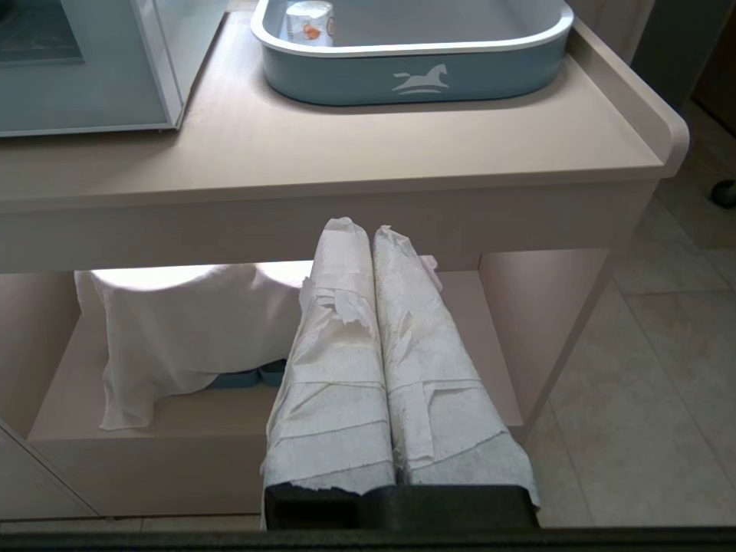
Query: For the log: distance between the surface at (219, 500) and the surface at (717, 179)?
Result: Around 1.898 meters
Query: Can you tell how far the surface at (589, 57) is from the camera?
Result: Around 0.551 meters
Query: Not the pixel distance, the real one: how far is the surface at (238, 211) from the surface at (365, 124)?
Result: Around 0.154 meters
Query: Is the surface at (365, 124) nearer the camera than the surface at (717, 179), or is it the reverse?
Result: The surface at (365, 124)
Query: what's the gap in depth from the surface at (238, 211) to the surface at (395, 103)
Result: Around 0.074 meters
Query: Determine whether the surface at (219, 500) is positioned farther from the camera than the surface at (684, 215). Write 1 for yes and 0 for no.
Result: 0
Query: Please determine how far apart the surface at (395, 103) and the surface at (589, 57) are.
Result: Around 0.213 meters
